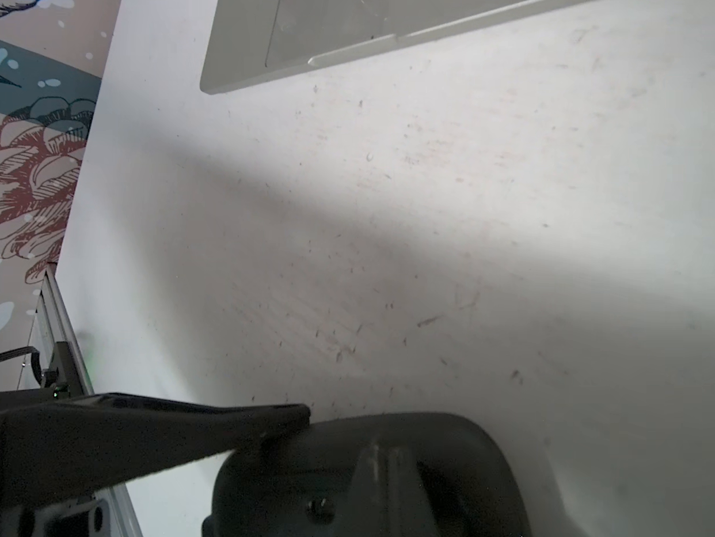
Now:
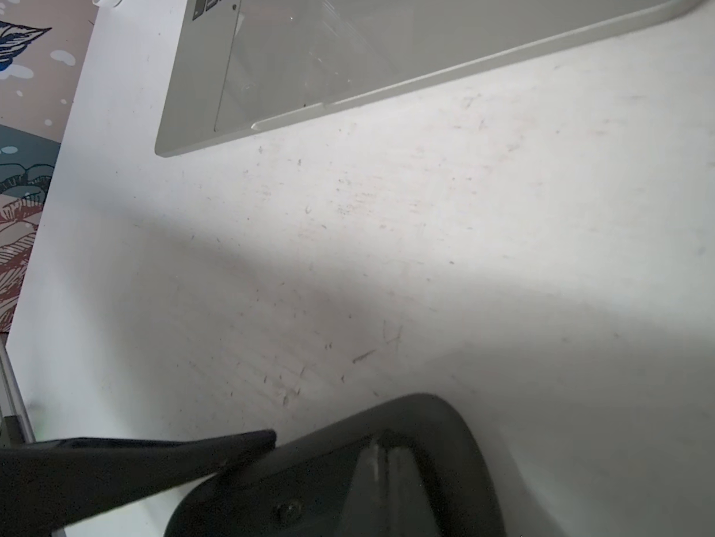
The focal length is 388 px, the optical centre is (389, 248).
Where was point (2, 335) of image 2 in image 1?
[51, 265]
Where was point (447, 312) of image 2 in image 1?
[535, 281]
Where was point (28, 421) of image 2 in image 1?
[78, 348]
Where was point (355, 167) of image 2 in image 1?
[428, 111]
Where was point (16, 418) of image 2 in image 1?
[67, 344]
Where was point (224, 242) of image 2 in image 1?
[274, 188]
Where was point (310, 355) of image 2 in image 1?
[367, 313]
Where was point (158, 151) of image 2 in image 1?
[202, 88]
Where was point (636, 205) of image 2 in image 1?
out of view
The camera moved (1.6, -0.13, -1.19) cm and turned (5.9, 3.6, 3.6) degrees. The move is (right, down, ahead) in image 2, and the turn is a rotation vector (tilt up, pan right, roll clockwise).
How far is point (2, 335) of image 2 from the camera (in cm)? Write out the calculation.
Same point in image 1: (51, 265)
Lens distortion: small
Corrected for the turn = (51, 265) rotated by (-5.9, -3.6, -3.6) degrees = (4, 331)
Shift in y = 331 − 335 = -4 px, too small to triangulate
Depth by eye ≈ 55.2 cm
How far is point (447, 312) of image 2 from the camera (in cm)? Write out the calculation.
Same point in image 1: (535, 281)
Lens distortion: small
Corrected for the turn = (535, 281) rotated by (-5.9, -3.6, -3.6) degrees = (512, 312)
Shift in x = 512 − 447 = 65 px
Pixels from centre = 512 − 389 = 123 px
Depth = (focal length × move right − pixels from centre × move ahead) ÷ shift = (388 × 1.6 − 123 × (-1.19)) ÷ 65 = (620.8 − (-146.37)) ÷ 65 = 767.17 ÷ 65 = 11.8 cm
